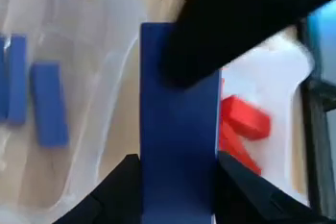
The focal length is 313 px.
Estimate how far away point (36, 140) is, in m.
0.281
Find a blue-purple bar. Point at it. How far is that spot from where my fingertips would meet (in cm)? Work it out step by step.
Where the fingertips would meet: pixel (175, 166), depth ≈ 10.9 cm
Blue-purple bar: pixel (177, 170), depth ≈ 9.5 cm
Forward = object depth - fingertip depth = 9.5 - 10.9 = -1.4 cm
Right of the fingertips ≈ -0.1 cm
Down from the fingertips ≈ -0.1 cm
Distance = √(forward² + right² + down²) = √((-1.4)² + (-0.1)² + (-0.1)²) = 1.4 cm
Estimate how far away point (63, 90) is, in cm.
30.4
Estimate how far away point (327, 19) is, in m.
2.243
